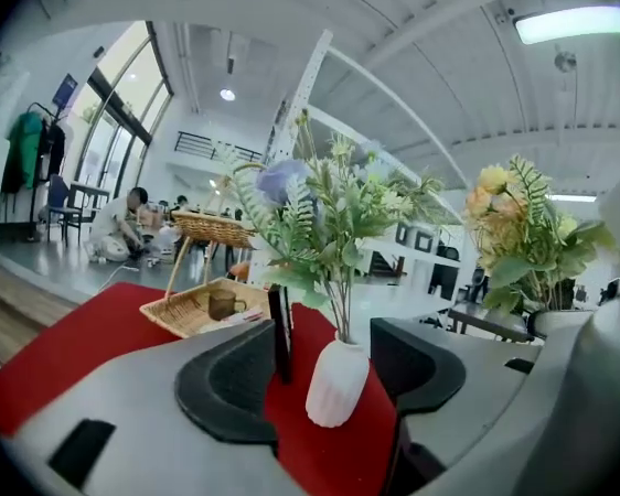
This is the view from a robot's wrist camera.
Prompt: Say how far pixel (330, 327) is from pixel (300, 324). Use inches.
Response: 3.3 inches

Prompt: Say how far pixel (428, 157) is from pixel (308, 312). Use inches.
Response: 59.8 inches

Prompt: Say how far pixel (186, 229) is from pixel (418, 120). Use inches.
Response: 50.8 inches

